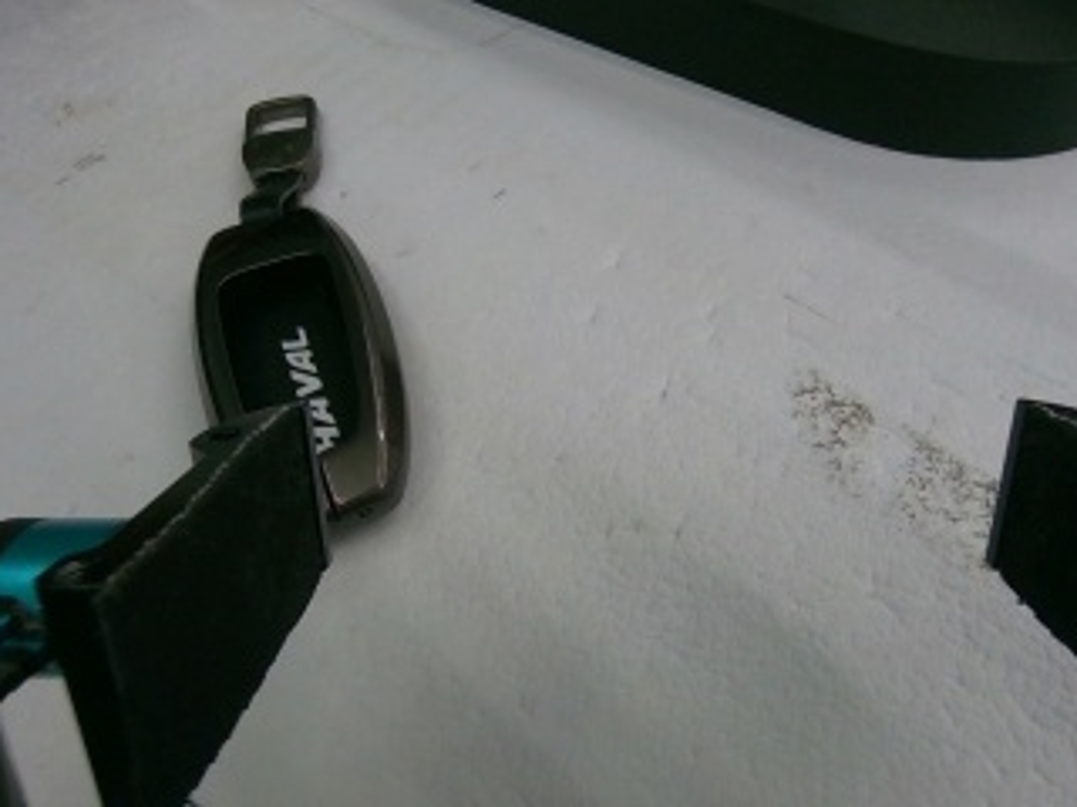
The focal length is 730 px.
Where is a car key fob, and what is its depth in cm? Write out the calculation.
Position in the image: (294, 327)
Edges: (197, 333), (378, 296)
Span in the image = sqrt((378 - 197)^2 + (333 - 296)^2) = 185 px
Physical span: about 3.9 cm
Depth = focal length * physical span / span in the image = 730 * 3.9 / 185 = 15.4 cm
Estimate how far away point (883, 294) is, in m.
0.179
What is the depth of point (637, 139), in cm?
21.7
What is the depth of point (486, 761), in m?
0.121
